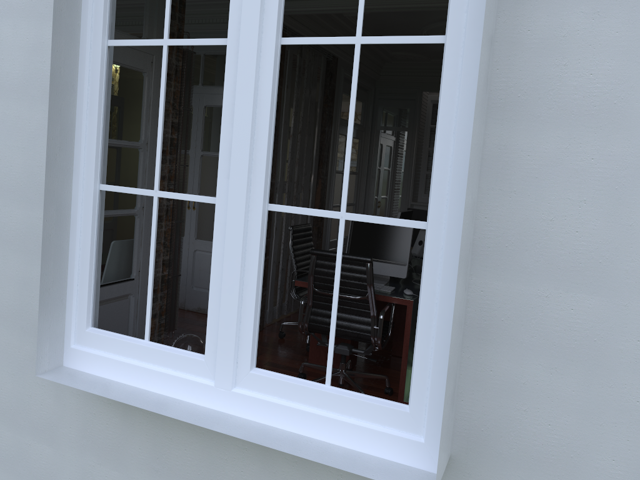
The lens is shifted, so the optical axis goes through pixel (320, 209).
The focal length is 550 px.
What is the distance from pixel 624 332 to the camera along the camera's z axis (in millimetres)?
1545

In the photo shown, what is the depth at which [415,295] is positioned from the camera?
3.79 meters

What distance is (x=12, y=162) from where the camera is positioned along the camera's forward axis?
2452 millimetres

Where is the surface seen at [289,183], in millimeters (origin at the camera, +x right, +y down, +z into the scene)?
(-304, -252, 5443)

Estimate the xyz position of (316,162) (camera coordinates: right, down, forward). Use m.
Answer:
(-0.04, -0.50, 6.01)

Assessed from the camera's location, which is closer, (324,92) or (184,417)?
(184,417)

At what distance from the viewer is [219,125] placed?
541cm

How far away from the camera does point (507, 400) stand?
167cm

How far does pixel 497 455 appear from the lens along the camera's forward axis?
5.54 ft

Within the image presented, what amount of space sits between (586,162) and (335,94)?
15.8ft

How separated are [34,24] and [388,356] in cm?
361

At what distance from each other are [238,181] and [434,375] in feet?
2.86

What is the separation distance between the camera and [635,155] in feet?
4.99

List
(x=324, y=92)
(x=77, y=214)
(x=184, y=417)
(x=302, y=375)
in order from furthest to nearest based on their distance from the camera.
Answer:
(x=324, y=92) → (x=302, y=375) → (x=77, y=214) → (x=184, y=417)

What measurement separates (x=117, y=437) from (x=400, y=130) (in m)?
5.78

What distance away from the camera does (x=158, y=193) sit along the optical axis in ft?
6.66

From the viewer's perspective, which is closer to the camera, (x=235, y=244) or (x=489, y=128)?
(x=489, y=128)

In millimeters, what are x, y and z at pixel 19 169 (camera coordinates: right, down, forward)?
(-1326, -176, 2438)

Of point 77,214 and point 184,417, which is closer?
point 184,417

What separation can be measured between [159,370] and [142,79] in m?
2.14

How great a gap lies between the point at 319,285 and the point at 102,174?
6.07 feet

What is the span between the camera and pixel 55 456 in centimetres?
241

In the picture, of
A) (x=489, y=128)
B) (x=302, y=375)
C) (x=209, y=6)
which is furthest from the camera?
(x=209, y=6)
